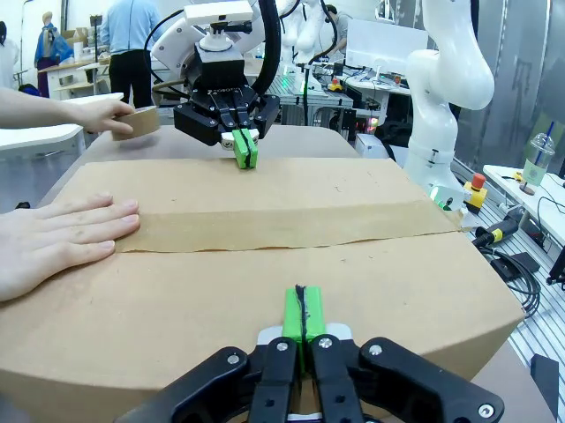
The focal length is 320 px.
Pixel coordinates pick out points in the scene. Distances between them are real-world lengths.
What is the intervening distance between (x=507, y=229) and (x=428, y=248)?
2.043ft

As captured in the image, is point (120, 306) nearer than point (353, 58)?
Yes

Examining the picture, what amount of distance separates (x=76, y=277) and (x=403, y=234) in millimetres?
246

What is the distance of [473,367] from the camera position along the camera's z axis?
0.181 metres

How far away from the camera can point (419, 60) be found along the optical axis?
632mm

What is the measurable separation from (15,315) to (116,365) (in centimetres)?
8.6

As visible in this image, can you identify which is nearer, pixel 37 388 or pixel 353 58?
pixel 37 388

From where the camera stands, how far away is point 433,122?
0.618 metres

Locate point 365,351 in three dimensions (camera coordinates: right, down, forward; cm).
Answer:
(3.0, 4.5, 9.8)

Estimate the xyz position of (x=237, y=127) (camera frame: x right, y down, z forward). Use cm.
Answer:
(-4.4, -10.7, 36.3)

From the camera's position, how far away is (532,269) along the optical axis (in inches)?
21.81

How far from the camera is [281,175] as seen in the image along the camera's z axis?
33.9 cm

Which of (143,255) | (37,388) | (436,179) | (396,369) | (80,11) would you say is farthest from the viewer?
(80,11)

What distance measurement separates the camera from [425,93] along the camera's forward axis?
63.8cm

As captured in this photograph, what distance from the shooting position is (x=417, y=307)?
179 mm

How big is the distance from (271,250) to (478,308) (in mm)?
148

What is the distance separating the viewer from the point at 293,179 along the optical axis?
1.092 feet

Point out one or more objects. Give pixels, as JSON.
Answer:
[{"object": "straw", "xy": [550, 129]}]
